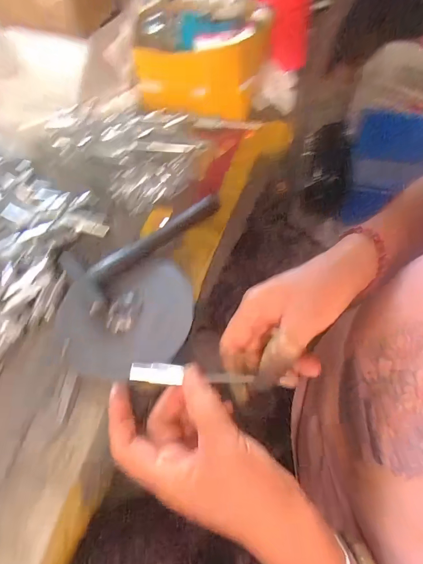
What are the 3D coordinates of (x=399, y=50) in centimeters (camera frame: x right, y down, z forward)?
(69.1, -85.1, 123.6)

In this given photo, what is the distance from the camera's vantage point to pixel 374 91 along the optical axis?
4.265ft

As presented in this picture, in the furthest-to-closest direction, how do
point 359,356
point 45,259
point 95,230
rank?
point 95,230
point 45,259
point 359,356

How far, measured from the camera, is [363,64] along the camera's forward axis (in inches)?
47.17

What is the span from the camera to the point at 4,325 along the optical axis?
0.312 m

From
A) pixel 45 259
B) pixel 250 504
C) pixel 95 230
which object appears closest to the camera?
pixel 250 504

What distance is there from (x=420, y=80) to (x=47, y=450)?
5.711 feet

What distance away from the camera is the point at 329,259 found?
0.290 metres

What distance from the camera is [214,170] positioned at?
42.0cm

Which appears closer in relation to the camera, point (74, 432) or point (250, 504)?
point (250, 504)

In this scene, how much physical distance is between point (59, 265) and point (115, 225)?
0.079 metres

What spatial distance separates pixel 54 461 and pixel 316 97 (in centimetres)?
121.7

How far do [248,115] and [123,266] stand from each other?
0.968 feet

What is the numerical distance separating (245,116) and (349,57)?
94.7 cm

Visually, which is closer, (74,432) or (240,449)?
(240,449)

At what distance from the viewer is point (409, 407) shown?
0.237 metres

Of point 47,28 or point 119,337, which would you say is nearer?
point 119,337

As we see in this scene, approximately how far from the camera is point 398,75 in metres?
1.304

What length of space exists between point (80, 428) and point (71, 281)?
0.136m

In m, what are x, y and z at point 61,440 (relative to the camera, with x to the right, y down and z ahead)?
(-0.117, 0.123, 0.261)

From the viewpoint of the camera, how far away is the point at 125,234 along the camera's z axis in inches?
15.07

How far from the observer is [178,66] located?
40.7cm

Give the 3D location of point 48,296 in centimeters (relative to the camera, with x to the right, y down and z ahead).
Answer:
(-15.7, 1.4, 32.4)
